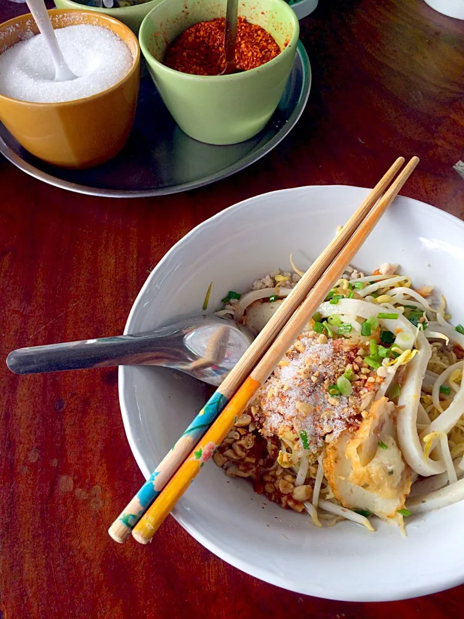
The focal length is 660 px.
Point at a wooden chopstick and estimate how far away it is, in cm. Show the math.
Position in the image: (264, 369)
Edges: (138, 540), (415, 157)
Span in the image = √((415 - 138)² + (540 - 157)²) = 473 px
Physical span ≈ 22.7 cm
Depth = focal length × physical span / span in the image = 660 × 22.7 / 473 = 31.7 cm
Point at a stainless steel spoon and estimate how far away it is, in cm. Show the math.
Position in the image: (147, 349)
Edges: (6, 360), (250, 343)
Span in the image = √((250 - 6)² + (360 - 343)²) = 245 px
Physical span ≈ 12.8 cm
Depth = focal length × physical span / span in the image = 660 × 12.8 / 245 = 34.5 cm
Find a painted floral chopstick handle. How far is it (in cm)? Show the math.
Position in the image: (194, 463)
Edges: (137, 540), (256, 380)
Span in the image = √((256 - 137)² + (540 - 380)²) = 199 px
Physical span ≈ 8.9 cm
Depth = focal length × physical span / span in the image = 660 × 8.9 / 199 = 29.5 cm
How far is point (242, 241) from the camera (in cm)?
39.7
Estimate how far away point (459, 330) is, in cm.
38.2
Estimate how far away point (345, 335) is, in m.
0.373
